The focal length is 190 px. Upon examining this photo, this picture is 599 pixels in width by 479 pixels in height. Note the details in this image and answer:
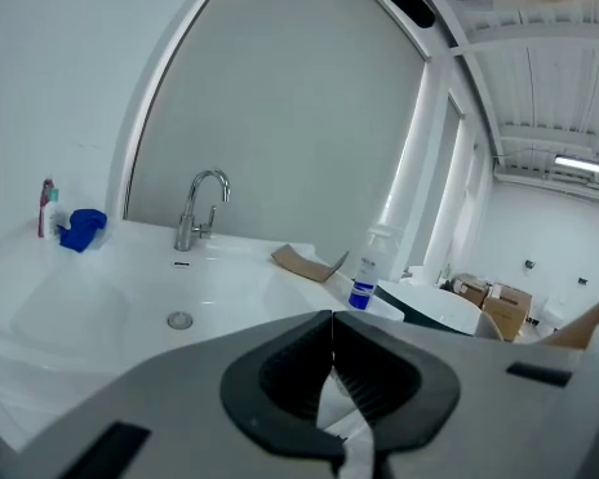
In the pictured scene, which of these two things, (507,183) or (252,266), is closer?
(252,266)

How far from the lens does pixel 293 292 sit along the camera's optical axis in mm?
561

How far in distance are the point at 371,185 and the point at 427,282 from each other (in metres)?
1.719

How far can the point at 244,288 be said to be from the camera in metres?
0.623

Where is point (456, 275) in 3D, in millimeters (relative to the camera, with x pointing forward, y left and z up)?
(2536, -2497, -654)

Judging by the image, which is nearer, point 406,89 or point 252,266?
point 252,266

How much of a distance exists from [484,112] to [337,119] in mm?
2623

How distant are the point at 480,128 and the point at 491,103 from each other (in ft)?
1.609

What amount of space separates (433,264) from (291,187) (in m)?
2.133

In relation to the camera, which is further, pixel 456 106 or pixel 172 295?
pixel 456 106

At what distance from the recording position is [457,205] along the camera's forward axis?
1920mm

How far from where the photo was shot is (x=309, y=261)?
753mm

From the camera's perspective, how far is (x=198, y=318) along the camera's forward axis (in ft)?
1.688

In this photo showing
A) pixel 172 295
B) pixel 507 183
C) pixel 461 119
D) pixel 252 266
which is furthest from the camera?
pixel 507 183

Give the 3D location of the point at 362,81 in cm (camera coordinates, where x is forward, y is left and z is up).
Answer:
(92.1, -35.3, 96.1)

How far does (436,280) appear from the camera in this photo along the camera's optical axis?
2.092 metres

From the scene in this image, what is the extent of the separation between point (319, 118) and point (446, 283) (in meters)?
2.686

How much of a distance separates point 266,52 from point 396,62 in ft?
3.441

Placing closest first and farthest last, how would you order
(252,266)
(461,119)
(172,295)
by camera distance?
(172,295) < (252,266) < (461,119)

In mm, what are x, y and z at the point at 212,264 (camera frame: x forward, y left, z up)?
(590, 268, -77)

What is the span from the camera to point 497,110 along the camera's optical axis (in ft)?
4.901

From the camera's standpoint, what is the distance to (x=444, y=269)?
2585 millimetres

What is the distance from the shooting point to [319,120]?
0.894 m
